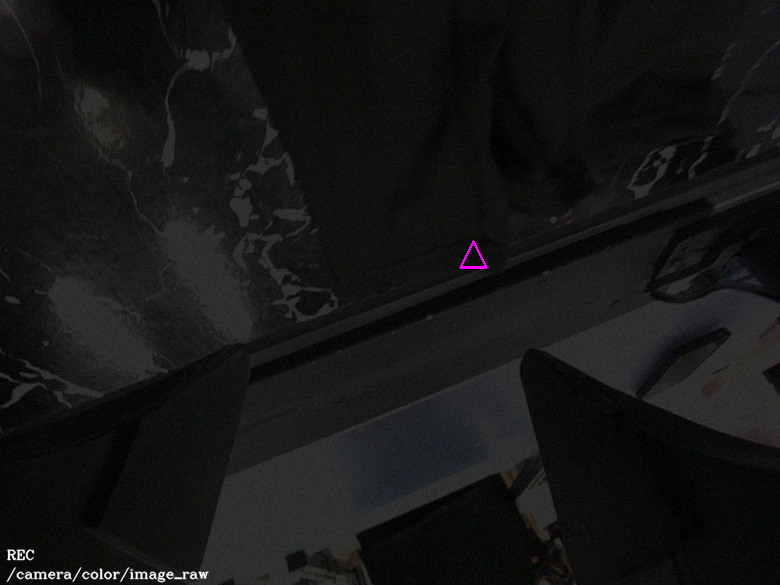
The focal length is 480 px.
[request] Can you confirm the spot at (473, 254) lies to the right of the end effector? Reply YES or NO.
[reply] YES.
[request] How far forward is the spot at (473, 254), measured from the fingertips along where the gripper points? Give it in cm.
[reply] 8.4
